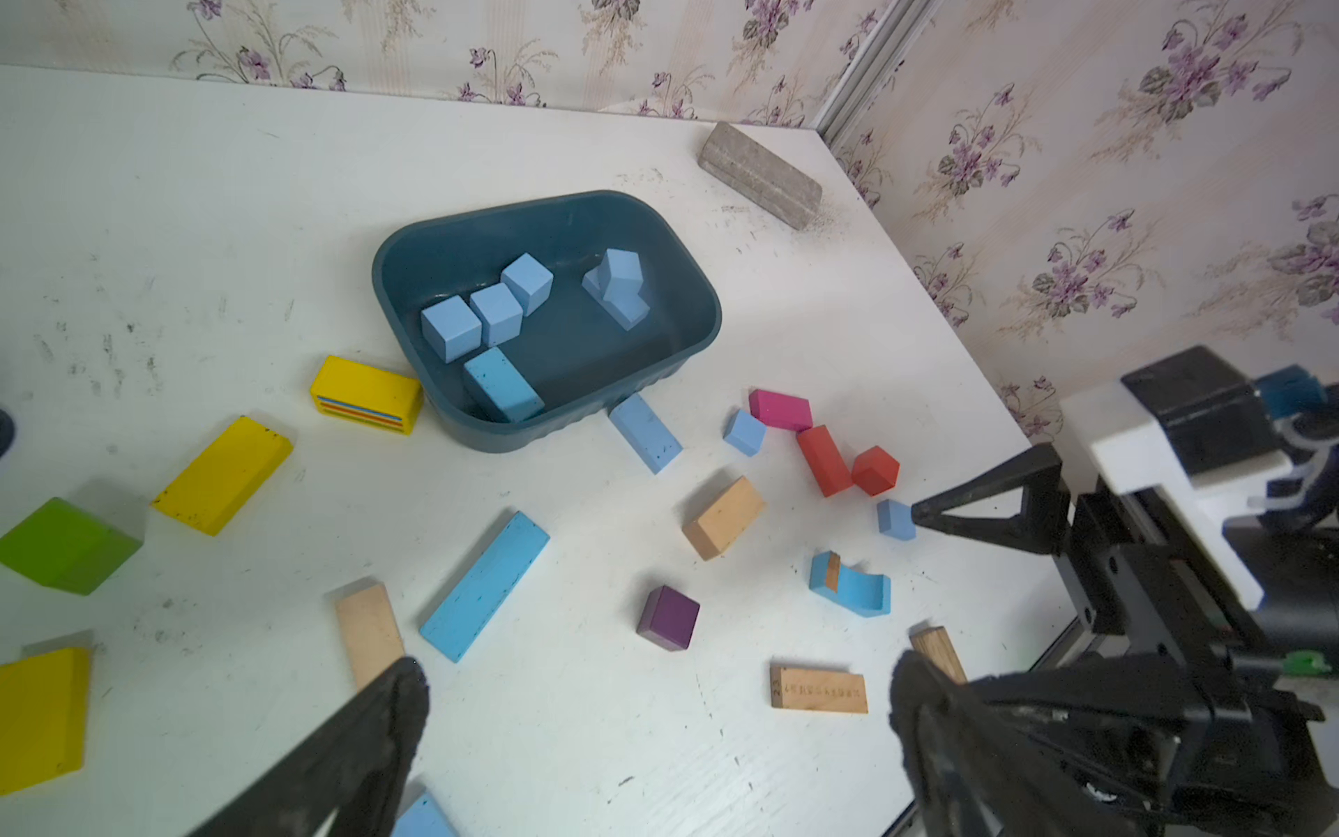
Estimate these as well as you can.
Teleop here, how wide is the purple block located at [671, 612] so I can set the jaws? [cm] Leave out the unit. 3.5
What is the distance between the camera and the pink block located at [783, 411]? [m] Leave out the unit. 0.447
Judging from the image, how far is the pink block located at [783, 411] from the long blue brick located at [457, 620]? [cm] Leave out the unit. 31.3
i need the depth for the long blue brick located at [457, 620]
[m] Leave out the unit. 0.280
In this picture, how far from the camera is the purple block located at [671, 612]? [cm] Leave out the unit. 31.3
